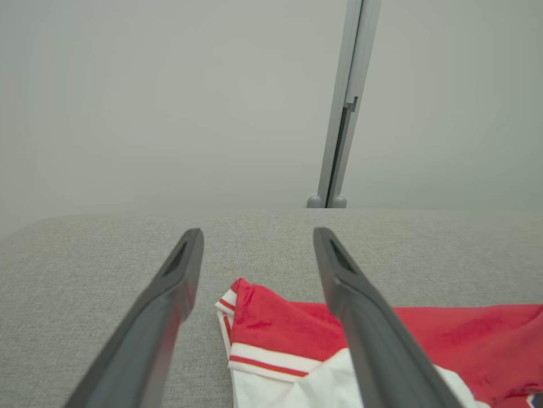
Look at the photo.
Looking through the camera, point (300, 152) is about 749 millimetres away.
Looking through the camera, point (228, 58) is about 632 millimetres away.
Looking through the camera, point (117, 267) is about 299 millimetres away.
Looking through the camera, point (460, 305) is about 267 millimetres away.
Looking through the camera, point (447, 114) is about 730 millimetres away.
Looking through the camera, point (347, 370) is about 171 millimetres away.
Taking depth into account, point (460, 305) and point (228, 58) are 629 millimetres apart.
